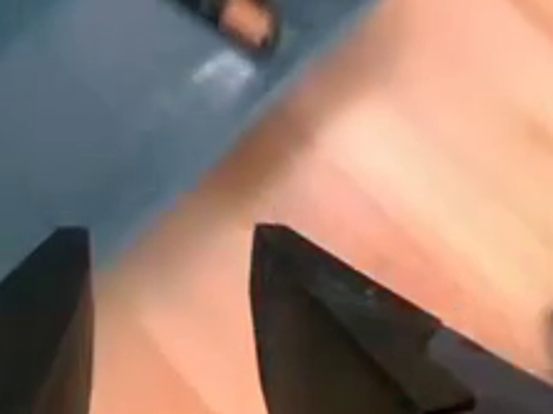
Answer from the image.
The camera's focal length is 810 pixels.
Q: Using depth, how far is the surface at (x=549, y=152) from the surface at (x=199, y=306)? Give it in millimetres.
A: 115
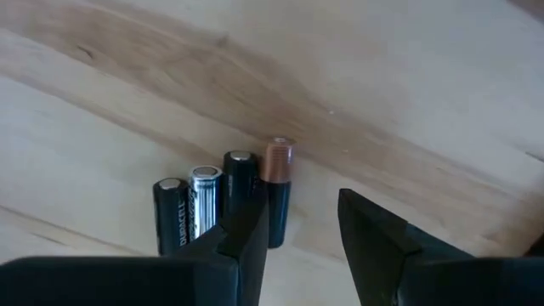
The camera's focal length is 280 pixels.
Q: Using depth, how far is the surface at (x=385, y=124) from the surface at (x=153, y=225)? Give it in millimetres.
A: 115
